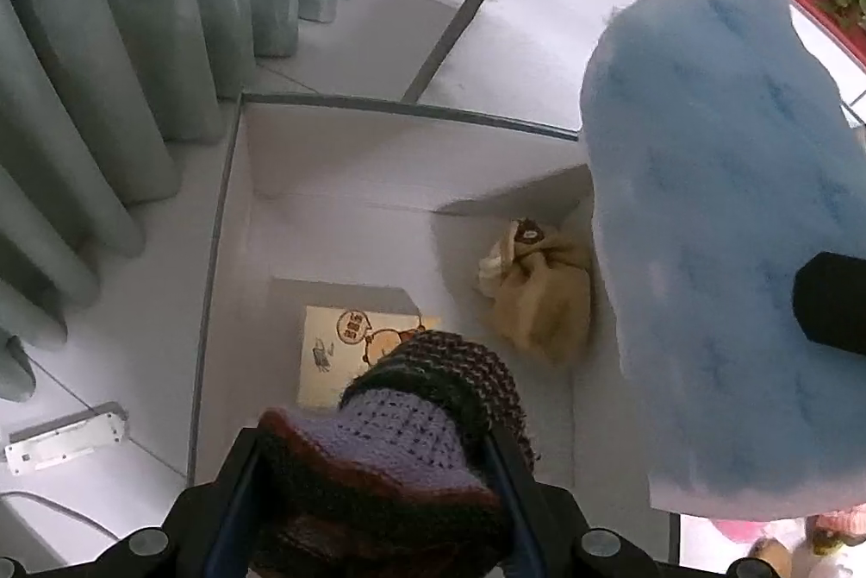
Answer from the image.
- Is the tan soft toy narrow enough for the fingers, given they open to 12 cm? True or false?
- True.
- To bring the power strip over to the white box located at (x=233, y=198), does the robot need to move it down or up in the image?
- Up.
- In terms of the image's left and right, which way does the tan soft toy go to reach the small picture card?
- Left.
- In the camera view, which way is the power strip from the cloth located at (x=733, y=267): left or right?
- Left.
- In image coordinates, must the tan soft toy move up or down to reach the white box located at (x=233, y=198)?
- Up.
- Which horizontal direction in the frame leads the white box located at (x=233, y=198) to the cloth located at (x=733, y=267)?
- Right.
- With the cloth located at (x=733, y=267) as the fixed target, is the power strip moved down or up in the image?
- Up.
- Does the cloth located at (x=733, y=267) have to move farther from or closer to the camera to get to the white box located at (x=233, y=198)?
- Farther.
